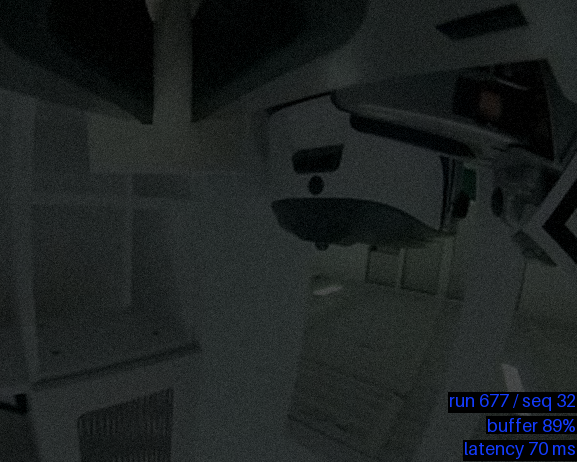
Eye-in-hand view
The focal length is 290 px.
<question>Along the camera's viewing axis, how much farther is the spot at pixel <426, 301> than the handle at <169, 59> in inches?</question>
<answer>approx. 215.2 inches</answer>
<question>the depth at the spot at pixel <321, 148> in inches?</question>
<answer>approx. 33.8 inches</answer>
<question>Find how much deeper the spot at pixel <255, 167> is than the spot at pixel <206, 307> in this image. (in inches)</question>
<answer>approx. 7.2 inches</answer>
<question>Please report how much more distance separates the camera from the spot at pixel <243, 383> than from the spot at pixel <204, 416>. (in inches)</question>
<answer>approx. 8.1 inches</answer>
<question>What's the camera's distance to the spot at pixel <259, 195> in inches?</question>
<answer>approx. 46.7 inches</answer>
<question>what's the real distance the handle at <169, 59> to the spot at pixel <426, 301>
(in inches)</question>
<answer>approx. 244.3 inches</answer>
